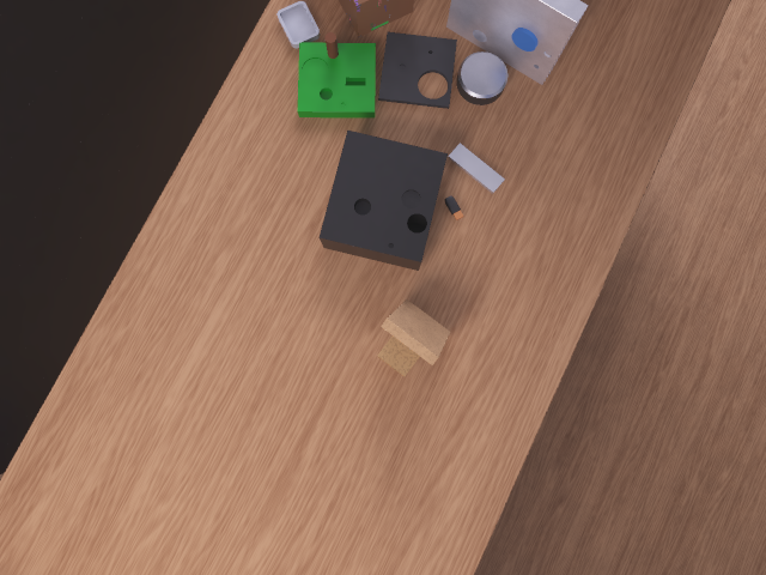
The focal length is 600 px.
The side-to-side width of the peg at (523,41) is 4 centimetres.
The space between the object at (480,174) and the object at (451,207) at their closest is 5 centimetres.
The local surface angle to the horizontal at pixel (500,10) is 90°.
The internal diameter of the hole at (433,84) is 5 centimetres.
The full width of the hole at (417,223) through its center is 3 centimetres.
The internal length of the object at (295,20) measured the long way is 6 centimetres.
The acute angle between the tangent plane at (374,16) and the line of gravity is 0°.
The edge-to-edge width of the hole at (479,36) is 3 centimetres.
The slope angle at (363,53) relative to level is 0°.
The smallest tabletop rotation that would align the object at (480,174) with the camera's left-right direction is 40°.
